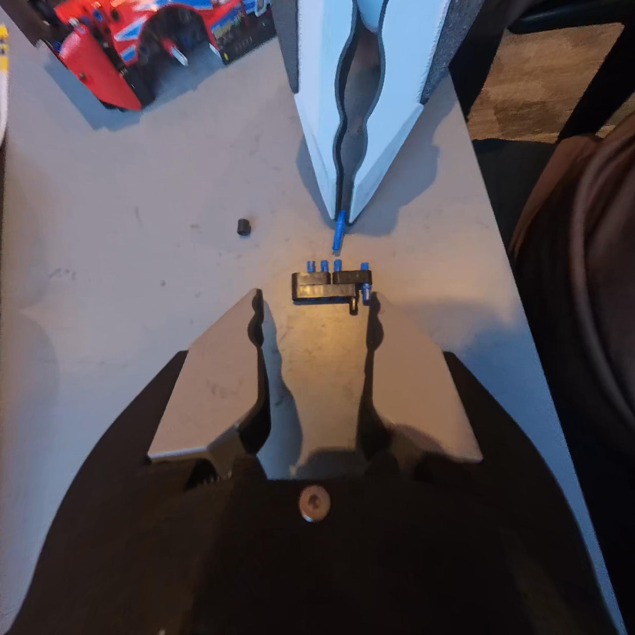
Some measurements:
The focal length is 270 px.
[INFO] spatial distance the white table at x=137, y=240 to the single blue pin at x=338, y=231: 0.132 m
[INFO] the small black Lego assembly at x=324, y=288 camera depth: 0.154 m
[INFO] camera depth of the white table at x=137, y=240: 0.175 m
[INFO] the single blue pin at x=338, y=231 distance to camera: 0.161 m
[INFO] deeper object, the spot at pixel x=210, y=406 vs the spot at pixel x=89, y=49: the spot at pixel x=89, y=49
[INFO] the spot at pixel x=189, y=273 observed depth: 0.168 m
